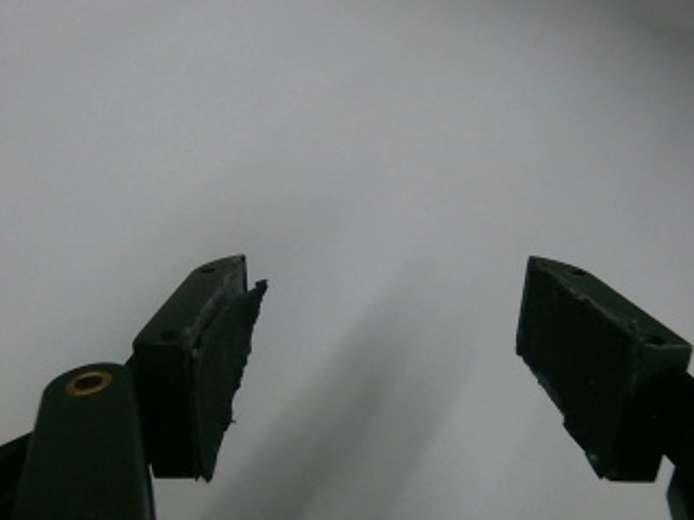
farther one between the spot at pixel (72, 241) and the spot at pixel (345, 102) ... The spot at pixel (345, 102)
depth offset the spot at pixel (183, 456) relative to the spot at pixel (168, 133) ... -143 mm
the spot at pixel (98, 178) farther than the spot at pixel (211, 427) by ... 121 mm
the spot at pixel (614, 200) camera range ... 226 mm
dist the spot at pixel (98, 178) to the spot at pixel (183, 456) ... 162 mm
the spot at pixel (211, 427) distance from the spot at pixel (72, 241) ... 139 mm
